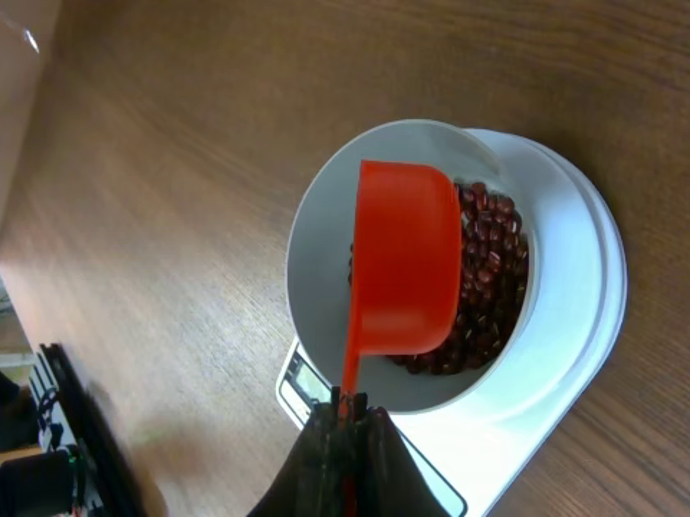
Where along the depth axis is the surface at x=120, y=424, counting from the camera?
~499mm

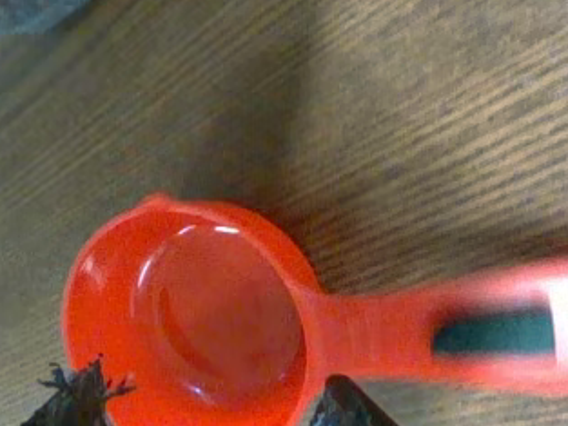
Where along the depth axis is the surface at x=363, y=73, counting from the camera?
~131mm

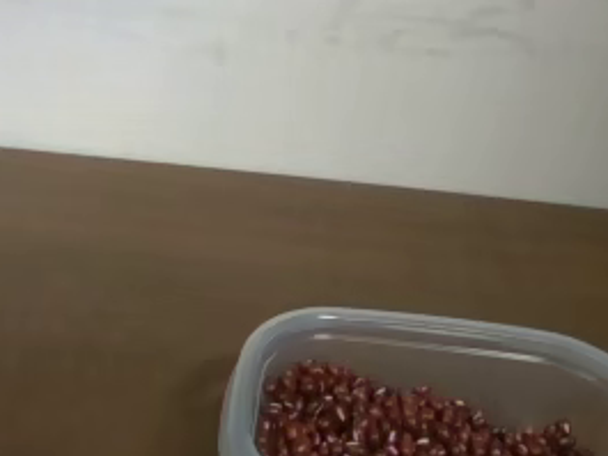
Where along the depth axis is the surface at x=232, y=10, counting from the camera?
~572mm

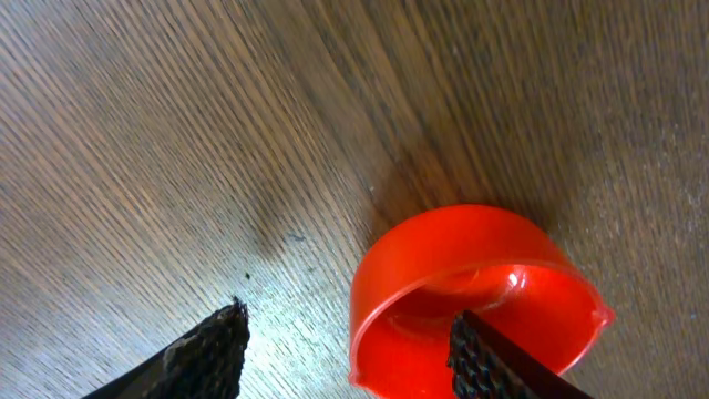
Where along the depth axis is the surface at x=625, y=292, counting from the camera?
~116mm

